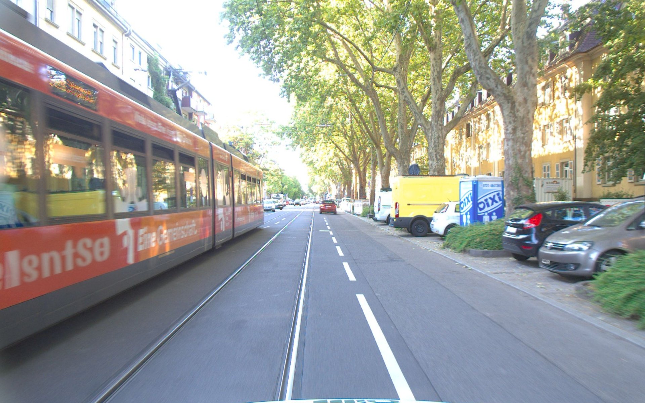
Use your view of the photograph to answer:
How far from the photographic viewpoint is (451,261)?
1428 centimetres

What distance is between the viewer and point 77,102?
6196mm

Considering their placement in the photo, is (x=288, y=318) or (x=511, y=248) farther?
(x=511, y=248)

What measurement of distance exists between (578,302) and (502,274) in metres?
3.13

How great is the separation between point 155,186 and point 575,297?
277 inches

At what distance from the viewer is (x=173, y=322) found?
7014 millimetres

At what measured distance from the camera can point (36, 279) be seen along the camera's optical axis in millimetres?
5029

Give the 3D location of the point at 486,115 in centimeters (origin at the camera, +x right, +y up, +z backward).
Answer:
(1604, 802, -5490)

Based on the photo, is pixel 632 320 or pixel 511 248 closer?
pixel 632 320

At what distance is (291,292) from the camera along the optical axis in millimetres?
9097

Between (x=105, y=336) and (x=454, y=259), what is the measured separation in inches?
398

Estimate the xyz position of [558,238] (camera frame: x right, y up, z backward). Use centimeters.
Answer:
(452, -76, -1062)

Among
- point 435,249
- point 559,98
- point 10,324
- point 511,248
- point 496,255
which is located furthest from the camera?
point 559,98

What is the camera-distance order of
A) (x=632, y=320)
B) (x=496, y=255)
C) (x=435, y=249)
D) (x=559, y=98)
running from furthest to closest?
(x=559, y=98) → (x=435, y=249) → (x=496, y=255) → (x=632, y=320)

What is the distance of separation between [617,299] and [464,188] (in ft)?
39.6

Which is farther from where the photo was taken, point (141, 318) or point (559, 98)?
point (559, 98)

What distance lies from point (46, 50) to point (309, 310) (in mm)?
4488

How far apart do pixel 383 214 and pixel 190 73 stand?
59.6ft

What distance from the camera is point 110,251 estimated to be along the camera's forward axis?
6.92 metres

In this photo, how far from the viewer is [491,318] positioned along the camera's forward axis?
726 cm

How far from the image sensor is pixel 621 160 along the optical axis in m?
23.2

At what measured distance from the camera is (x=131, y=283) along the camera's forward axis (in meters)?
7.72

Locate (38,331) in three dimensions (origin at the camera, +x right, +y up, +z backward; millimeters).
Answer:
(-2702, -1186, -5063)
